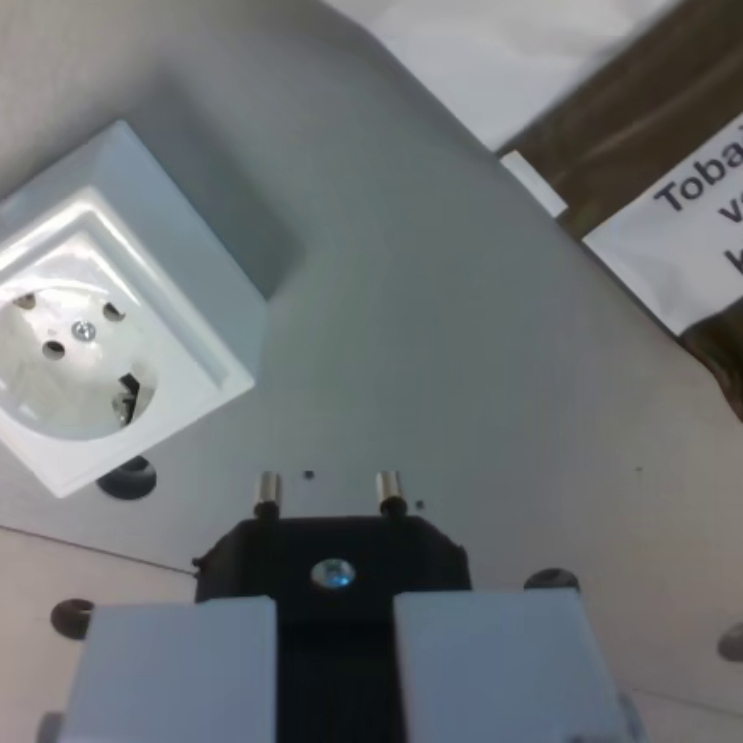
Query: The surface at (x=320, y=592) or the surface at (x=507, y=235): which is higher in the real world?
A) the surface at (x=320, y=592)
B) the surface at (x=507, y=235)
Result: A)
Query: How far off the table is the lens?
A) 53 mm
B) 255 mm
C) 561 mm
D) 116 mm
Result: B)
